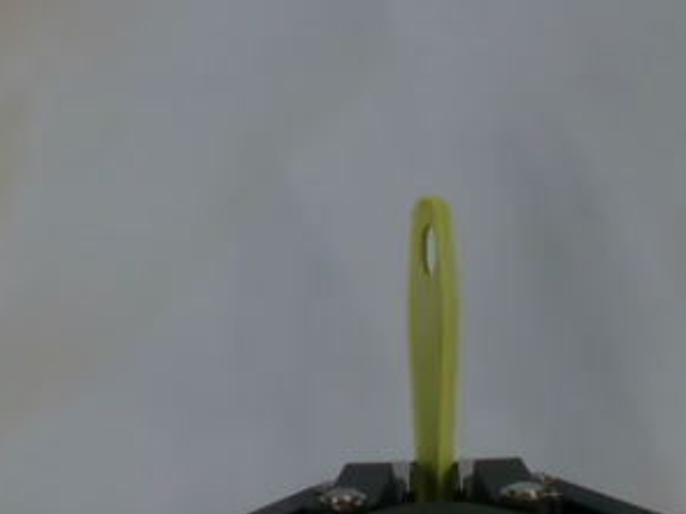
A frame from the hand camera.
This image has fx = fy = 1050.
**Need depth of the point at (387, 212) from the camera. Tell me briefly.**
The point at (387, 212) sits about 32 cm away.

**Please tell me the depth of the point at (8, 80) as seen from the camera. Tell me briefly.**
Approximately 33 cm.

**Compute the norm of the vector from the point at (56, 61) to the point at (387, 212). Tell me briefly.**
I get 11 cm.

